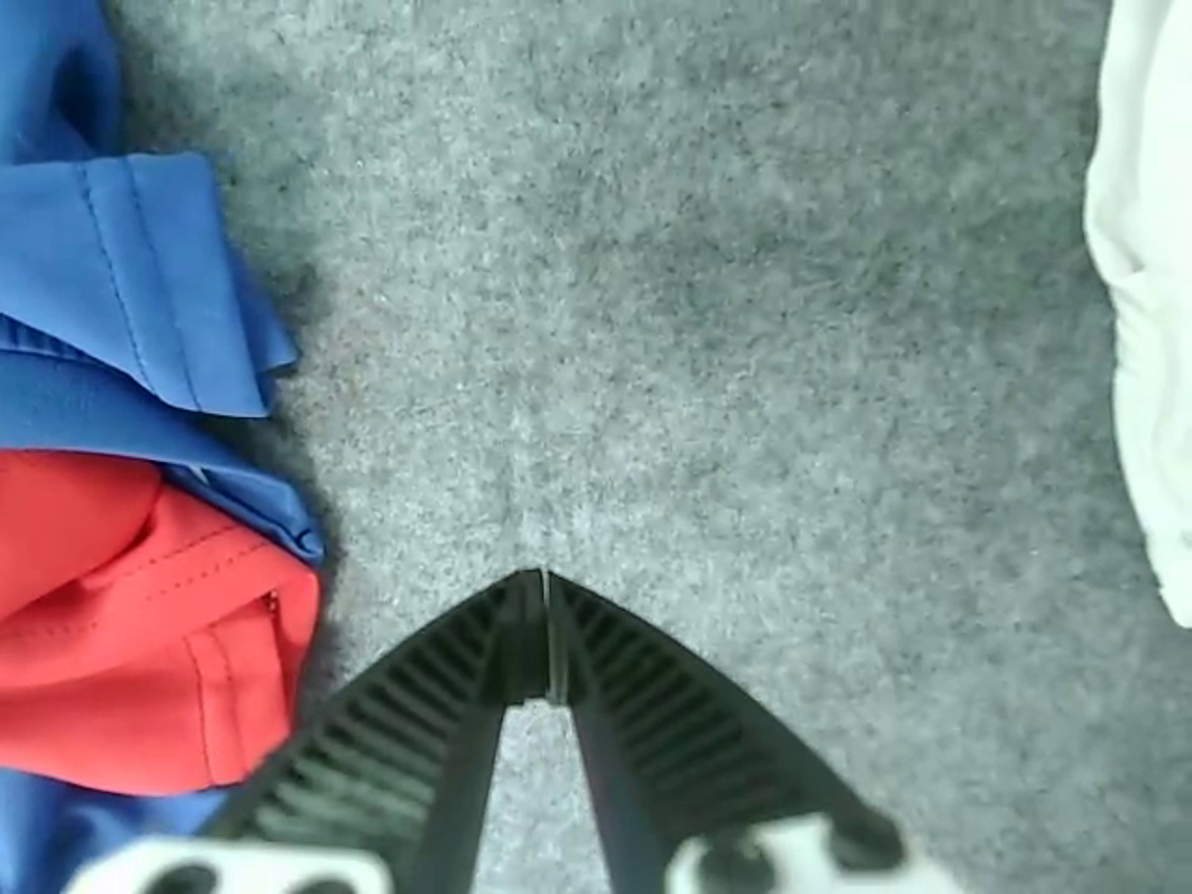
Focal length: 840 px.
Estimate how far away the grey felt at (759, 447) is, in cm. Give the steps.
True span ≈ 18.6 cm
Edge pixels: (246, 447), (1112, 447)
Span in pixels = 1112 - 246 = 866 px
Distance from the camera = focal length * true span / span in pixels = 840 * 18.6 / 866 = 18.0 cm
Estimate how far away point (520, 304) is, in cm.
17.6
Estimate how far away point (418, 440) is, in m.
0.185
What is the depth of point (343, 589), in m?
0.196
